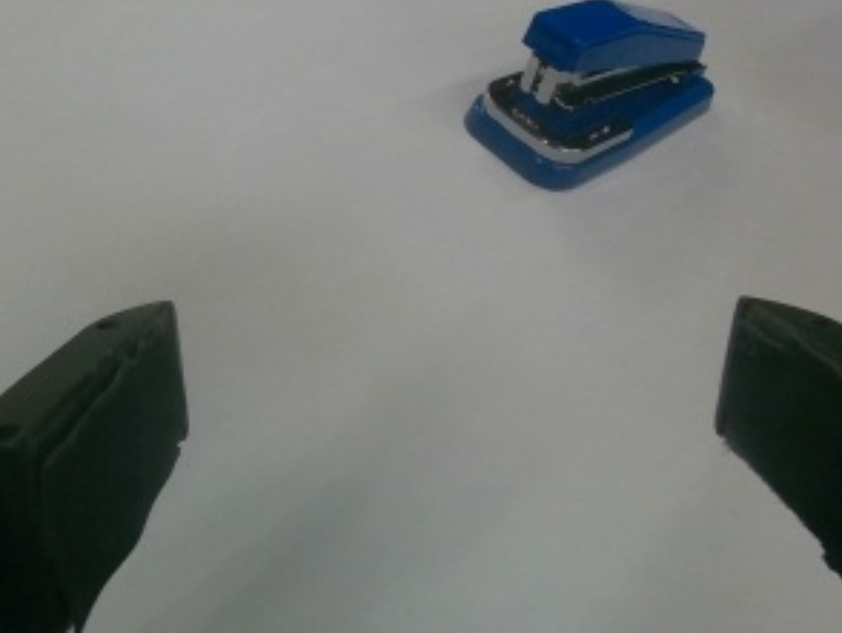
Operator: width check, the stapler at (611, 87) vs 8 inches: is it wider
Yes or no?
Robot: No.
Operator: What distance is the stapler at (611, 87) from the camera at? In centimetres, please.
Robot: Around 25.7 centimetres.
